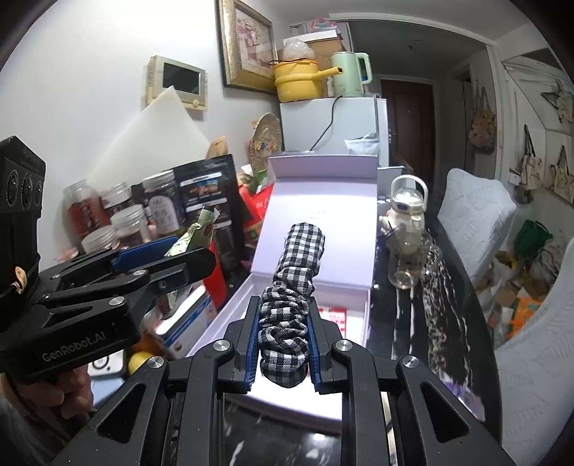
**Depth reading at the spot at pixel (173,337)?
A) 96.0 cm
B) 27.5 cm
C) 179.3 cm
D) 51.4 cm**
B

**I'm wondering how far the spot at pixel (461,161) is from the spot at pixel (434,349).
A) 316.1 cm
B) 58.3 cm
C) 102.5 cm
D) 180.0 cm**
A

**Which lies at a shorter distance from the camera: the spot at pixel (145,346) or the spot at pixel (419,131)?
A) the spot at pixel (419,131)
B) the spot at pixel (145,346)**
B

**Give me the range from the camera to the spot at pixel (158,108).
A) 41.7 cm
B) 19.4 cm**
A

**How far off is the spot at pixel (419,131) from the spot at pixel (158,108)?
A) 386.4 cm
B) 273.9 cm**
A

